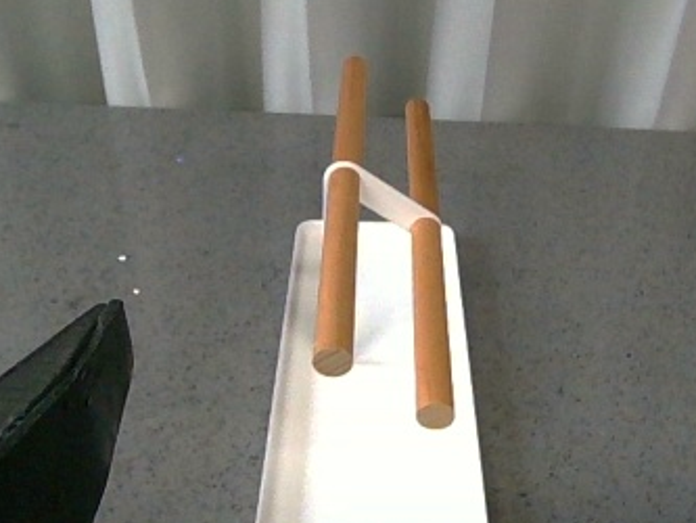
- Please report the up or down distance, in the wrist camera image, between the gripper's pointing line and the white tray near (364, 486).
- Around 10.6 inches down, I think.
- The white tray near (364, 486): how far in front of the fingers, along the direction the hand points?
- About 7.7 inches, forward only.
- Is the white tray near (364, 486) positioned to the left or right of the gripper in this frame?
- Left, no doubt.
